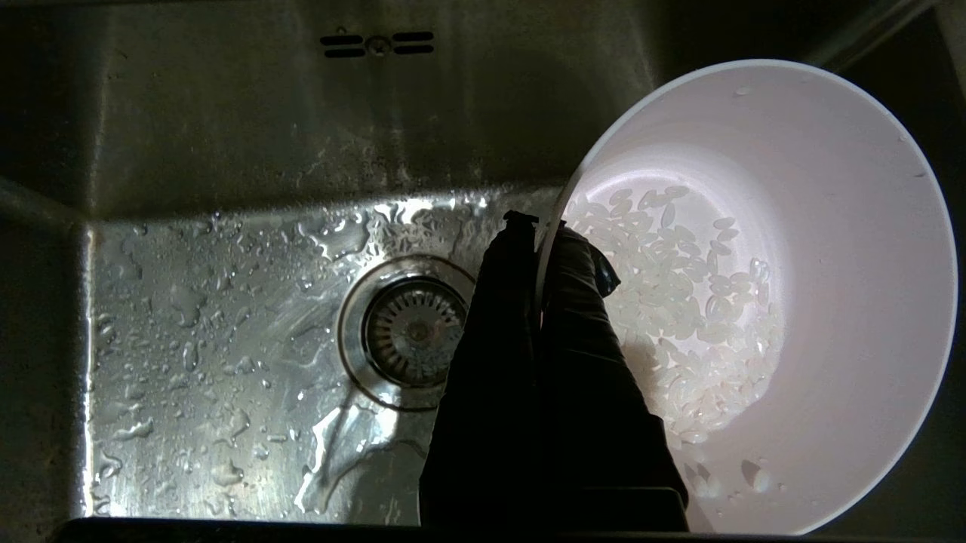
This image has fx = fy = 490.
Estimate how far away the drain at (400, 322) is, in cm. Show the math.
Real size ≈ 11.6 cm
Edge pixels: (376, 401), (422, 256)
Size in pixels = √((422 - 376)² + (401 - 256)²) = 152 px
Depth = focal length · real size / size in pixels = 490 · 11.6 / 152 = 37.4 cm
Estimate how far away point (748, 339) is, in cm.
17.6
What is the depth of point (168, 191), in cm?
33.8
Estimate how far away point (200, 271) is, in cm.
36.8
